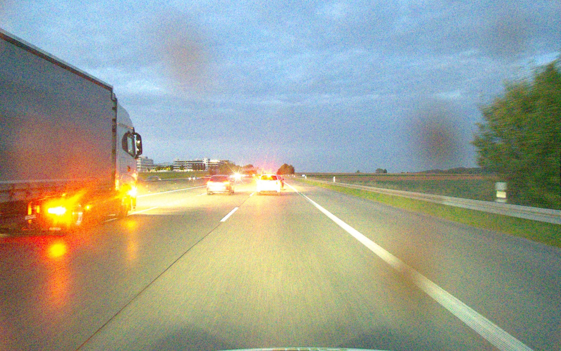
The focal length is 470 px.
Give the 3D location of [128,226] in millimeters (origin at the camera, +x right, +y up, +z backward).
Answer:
(-4531, -1492, -13672)

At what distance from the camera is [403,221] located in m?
15.7

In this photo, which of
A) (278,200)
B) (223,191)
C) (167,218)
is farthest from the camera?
(223,191)

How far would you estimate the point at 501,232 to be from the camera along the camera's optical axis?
499 inches

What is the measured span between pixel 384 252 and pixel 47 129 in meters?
7.75

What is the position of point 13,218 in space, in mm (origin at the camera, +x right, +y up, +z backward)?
(-5762, -932, -9994)

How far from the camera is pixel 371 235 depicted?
470 inches

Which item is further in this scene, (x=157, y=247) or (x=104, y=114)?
(x=104, y=114)

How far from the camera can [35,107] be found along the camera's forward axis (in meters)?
9.97

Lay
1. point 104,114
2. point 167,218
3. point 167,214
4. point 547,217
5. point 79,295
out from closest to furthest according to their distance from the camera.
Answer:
point 79,295
point 547,217
point 104,114
point 167,218
point 167,214

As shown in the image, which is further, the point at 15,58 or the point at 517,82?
the point at 517,82

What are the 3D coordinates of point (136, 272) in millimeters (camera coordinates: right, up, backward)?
(-2292, -1472, -7280)

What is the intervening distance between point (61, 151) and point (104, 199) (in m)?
3.15

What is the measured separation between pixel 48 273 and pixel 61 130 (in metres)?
4.82

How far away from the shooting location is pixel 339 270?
297 inches

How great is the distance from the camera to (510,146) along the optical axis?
1840 cm

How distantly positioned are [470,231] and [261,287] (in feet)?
27.6

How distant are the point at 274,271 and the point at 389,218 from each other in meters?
10.3

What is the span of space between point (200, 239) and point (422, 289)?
614 centimetres

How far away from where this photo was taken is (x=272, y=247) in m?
9.78

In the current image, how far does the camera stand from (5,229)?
34.0 ft

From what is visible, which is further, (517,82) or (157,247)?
(517,82)

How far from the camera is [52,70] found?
10560 millimetres
